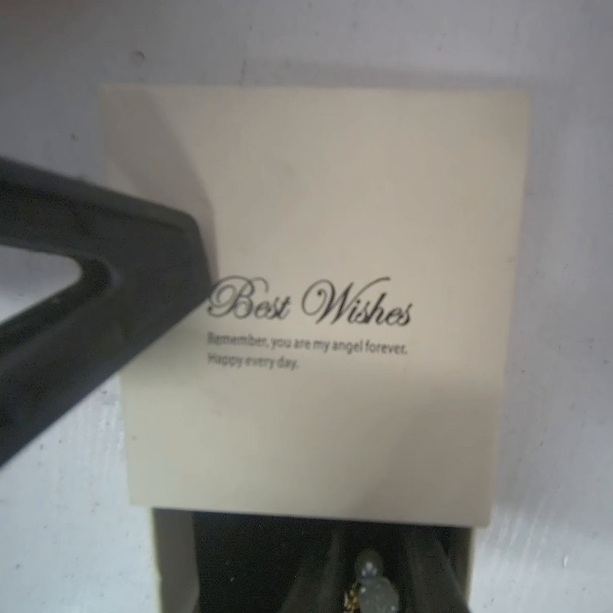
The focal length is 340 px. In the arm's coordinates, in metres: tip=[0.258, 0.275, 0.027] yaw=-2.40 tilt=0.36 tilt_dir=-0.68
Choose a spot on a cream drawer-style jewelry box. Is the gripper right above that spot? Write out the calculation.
Cream drawer-style jewelry box: pixel (316, 212)
Where the gripper would land: (354, 482)
Error right in the image ≈ -0.008 m
Error up in the image ≈ 0.071 m
Image right, in the arm's axes = (cos(yaw), sin(yaw)) = (cos(-2.40), sin(-2.40)) = (-0.737, -0.675)
Image up, in the arm's axes = (-sin(yaw), cos(yaw)) = (0.675, -0.737)
Move = error right × image right + error up × image up = -0.008 × (-0.737, -0.675) + 0.071 × (0.675, -0.737) = (0.054, -0.047) m
Target = tip + move = (0.258, 0.275) + (0.054, -0.047) = (0.312, 0.228) m
Length of the move = √(0.054² + (-0.047)²) = 0.072 m
Lined up (within 0.02 m)? 0.072 ≥ 0.02, so no
